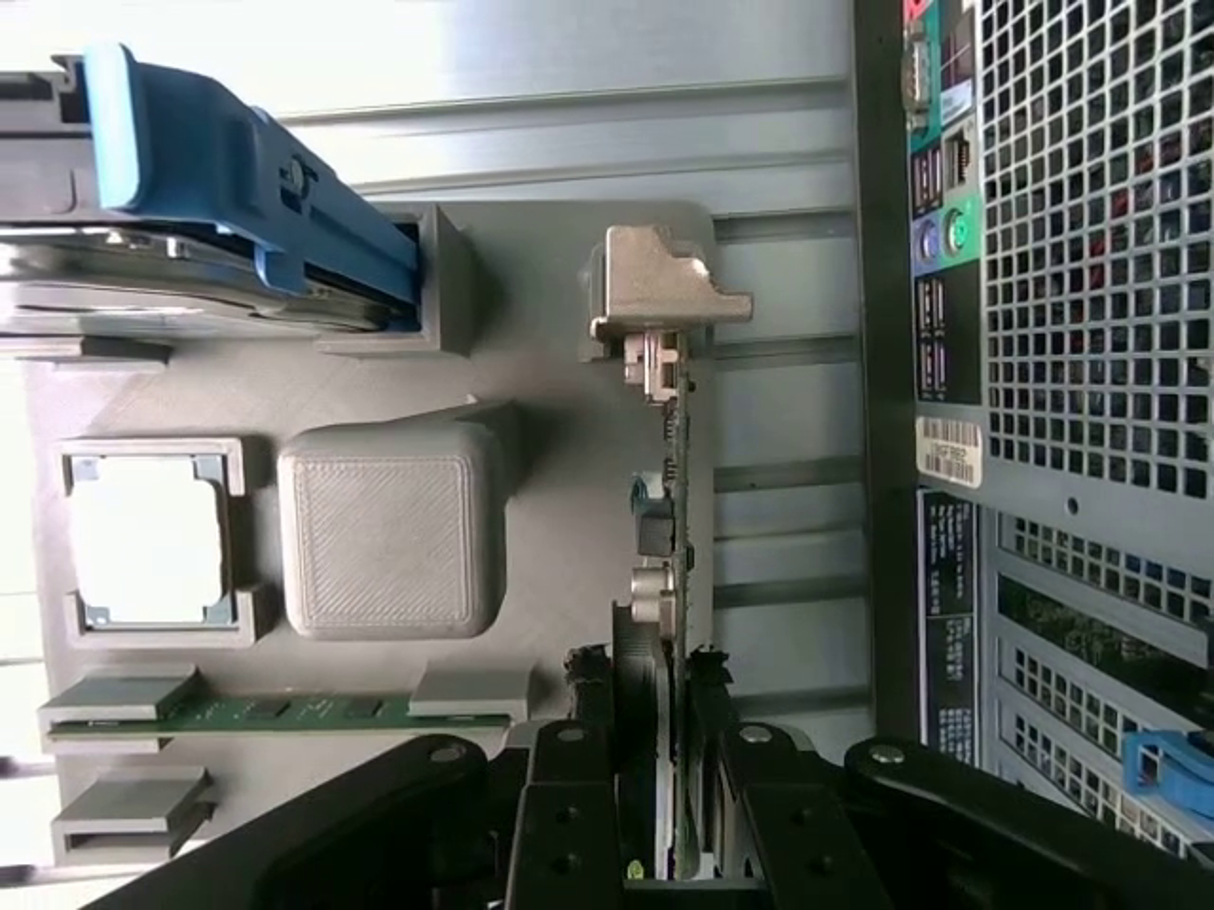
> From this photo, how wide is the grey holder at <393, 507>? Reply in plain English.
Approximately 2.9cm.
